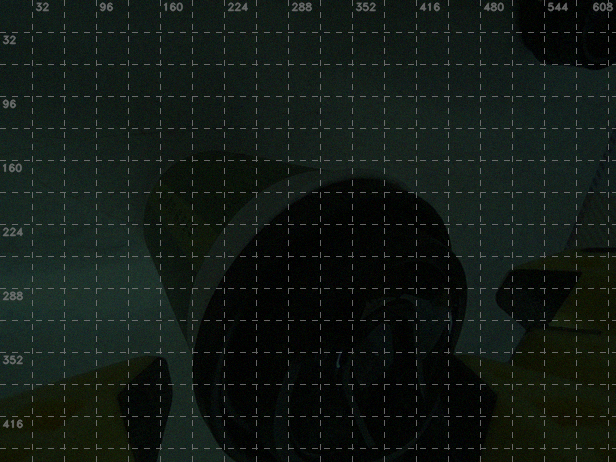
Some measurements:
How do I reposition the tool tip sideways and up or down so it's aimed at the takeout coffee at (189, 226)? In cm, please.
3.5 cm to the left and 2.3 cm up, then it's aligned.
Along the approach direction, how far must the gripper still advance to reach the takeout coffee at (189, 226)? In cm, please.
3.6 cm ahead.
